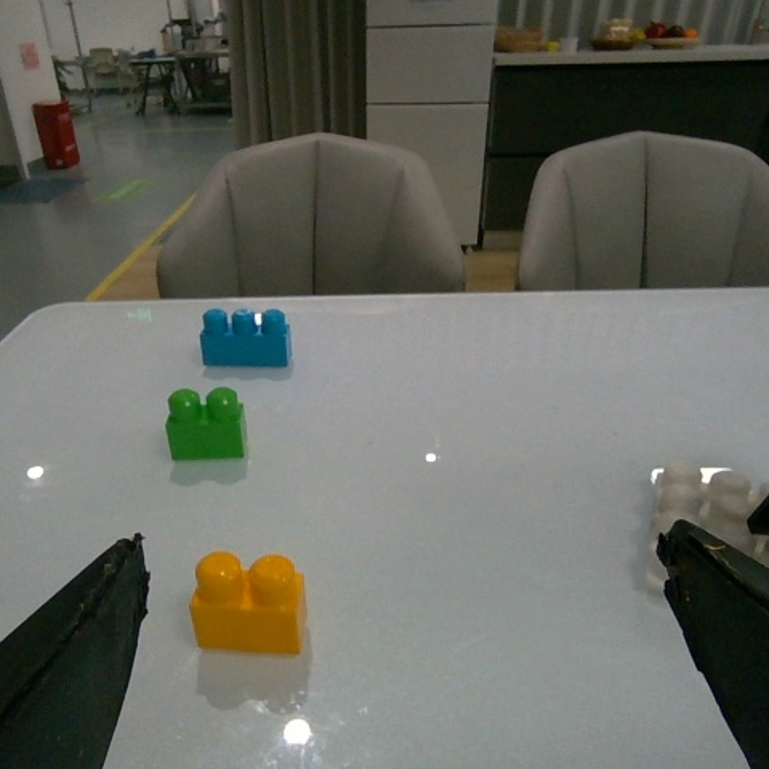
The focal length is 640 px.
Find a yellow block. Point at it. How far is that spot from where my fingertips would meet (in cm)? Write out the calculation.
Where the fingertips would meet: pixel (386, 528), depth ≈ 10.2 cm
Yellow block: pixel (245, 603), depth ≈ 36.8 cm
Forward = object depth − fingertip depth = 36.8 − 10.2 = 26.6 cm
Right of the fingertips ≈ -5.7 cm
Down from the fingertips ≈ 9.9 cm
Total distance = √(forward² + right² + down²) = √(26.6² + (-5.7)² + 9.9²) = 28.9 cm
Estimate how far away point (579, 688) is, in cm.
35.8
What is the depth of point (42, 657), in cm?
7.3
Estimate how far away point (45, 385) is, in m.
0.69
